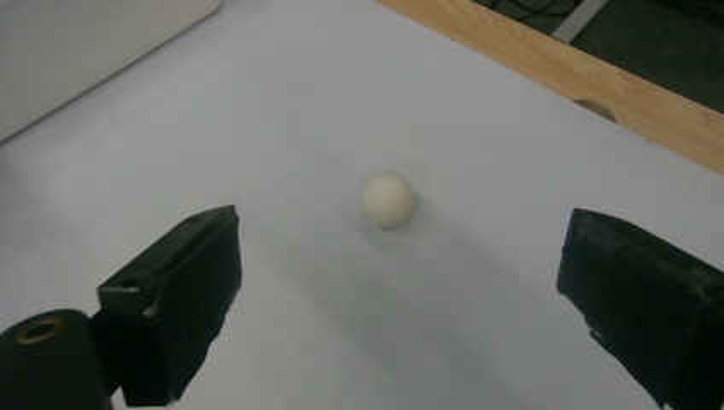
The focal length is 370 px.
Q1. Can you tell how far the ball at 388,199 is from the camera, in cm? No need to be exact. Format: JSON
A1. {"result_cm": 25}

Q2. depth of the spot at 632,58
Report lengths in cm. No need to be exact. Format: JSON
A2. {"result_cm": 130}

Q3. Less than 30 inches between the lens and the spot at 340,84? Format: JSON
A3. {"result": true}

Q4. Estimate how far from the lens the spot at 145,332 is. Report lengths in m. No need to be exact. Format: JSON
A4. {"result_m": 0.06}

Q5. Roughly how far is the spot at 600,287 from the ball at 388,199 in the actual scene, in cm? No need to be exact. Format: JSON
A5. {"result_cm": 18}

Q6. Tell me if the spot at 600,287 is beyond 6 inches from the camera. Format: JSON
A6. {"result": false}

